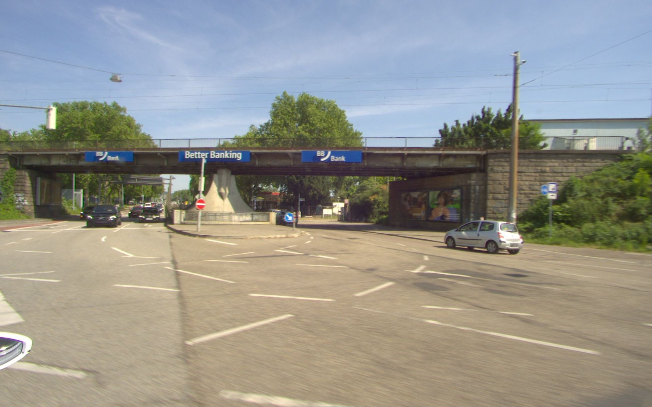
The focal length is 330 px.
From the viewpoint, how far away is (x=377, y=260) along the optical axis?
34.0ft

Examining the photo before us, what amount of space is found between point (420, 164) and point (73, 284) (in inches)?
985

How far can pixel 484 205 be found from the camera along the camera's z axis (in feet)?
85.2

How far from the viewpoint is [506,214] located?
2542cm

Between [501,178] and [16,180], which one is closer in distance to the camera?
[501,178]

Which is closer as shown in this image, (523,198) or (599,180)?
(599,180)

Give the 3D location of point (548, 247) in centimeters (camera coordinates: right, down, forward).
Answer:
(1225, 199, 1836)

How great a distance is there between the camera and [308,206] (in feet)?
190

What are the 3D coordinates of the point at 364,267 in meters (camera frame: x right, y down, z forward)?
(1.01, 1.49, 8.89)

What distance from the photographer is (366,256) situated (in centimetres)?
1127

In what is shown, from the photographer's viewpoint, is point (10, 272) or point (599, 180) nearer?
point (10, 272)

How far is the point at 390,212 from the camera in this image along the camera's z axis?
35.4 metres

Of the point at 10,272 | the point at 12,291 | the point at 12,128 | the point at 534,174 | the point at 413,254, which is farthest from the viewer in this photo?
the point at 12,128

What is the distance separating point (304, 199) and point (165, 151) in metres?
28.2

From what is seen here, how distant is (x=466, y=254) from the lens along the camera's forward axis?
1386 centimetres

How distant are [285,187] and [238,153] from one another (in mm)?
36108

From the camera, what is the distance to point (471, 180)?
86.0 feet

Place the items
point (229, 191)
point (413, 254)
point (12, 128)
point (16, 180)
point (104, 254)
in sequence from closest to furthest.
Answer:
point (104, 254) < point (413, 254) < point (229, 191) < point (16, 180) < point (12, 128)

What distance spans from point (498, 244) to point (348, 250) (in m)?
6.70

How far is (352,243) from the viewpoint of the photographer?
16315 mm

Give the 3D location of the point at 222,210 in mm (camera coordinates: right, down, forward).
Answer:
(-9314, 92, 30002)

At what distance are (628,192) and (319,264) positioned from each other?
21503 millimetres

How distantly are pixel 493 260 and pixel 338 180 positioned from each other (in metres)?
55.1
